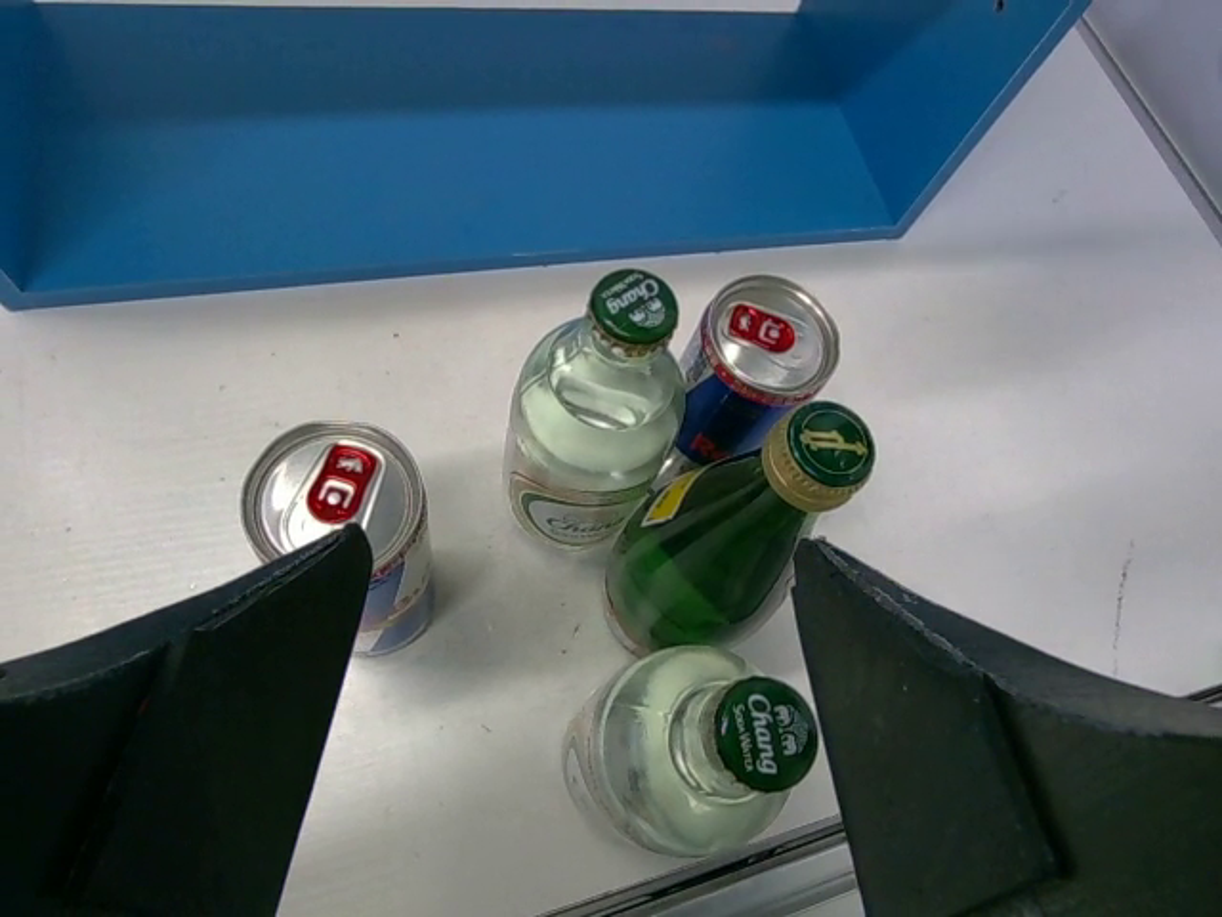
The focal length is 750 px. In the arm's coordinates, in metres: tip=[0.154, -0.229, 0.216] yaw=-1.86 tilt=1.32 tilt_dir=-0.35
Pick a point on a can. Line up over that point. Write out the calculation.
Can: at (329, 476)
Where the gripper would land: (487, 692)
Error right in the picture ≈ -0.062 m
Error up in the picture ≈ 0.041 m
Picture right, in the arm's axes = (cos(yaw), sin(yaw)) = (cos(-1.86), sin(-1.86)) = (-0.285, -0.958)
Picture up, in the arm's axes = (-sin(yaw), cos(yaw)) = (0.958, -0.285)
Move = error right · picture right + error up · picture up = -0.062 · (-0.285, -0.958) + 0.041 · (0.958, -0.285) = (0.057, 0.048) m
Target = tip + move = (0.154, -0.229) + (0.057, 0.048) = (0.211, -0.181) m
Distance to move = √(0.057² + 0.048²) = 0.075 m
Lined up to begin with (within 0.02 m)? 0.075 ≥ 0.02, so no
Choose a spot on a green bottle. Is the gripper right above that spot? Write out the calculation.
Green bottle: at (701, 554)
Where the gripper would land: (487, 692)
Error right in the picture ≈ 0.057 m
Error up in the picture ≈ 0.032 m
Picture right, in the arm's axes = (cos(yaw), sin(yaw)) = (cos(-1.86), sin(-1.86)) = (-0.285, -0.958)
Picture up, in the arm's axes = (-sin(yaw), cos(yaw)) = (0.958, -0.285)
Move = error right · picture right + error up · picture up = 0.057 · (-0.285, -0.958) + 0.032 · (0.958, -0.285) = (0.014, -0.064) m
Target = tip + move = (0.154, -0.229) + (0.014, -0.064) = (0.168, -0.293) m
Distance to move = √(0.014² + (-0.064)²) = 0.066 m
Lined up (within 0.02 m)? 0.066 ≥ 0.02, so no
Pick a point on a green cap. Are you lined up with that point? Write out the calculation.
Green cap: at (766, 736)
Where the gripper would land: (487, 692)
Error right in the picture ≈ 0.055 m
Error up in the picture ≈ -0.030 m
Picture right, in the arm's axes = (cos(yaw), sin(yaw)) = (cos(-1.86), sin(-1.86)) = (-0.285, -0.958)
Picture up, in the arm's axes = (-sin(yaw), cos(yaw)) = (0.958, -0.285)
Move = error right · picture right + error up · picture up = 0.055 · (-0.285, -0.958) + (-0.030) · (0.958, -0.285) = (-0.044, -0.044) m
Target = tip + move = (0.154, -0.229) + (-0.044, -0.044) = (0.110, -0.273) m
Distance to move = √((-0.044)² + (-0.044)²) = 0.062 m
Lined up (within 0.02 m)? 0.062 ≥ 0.02, so no
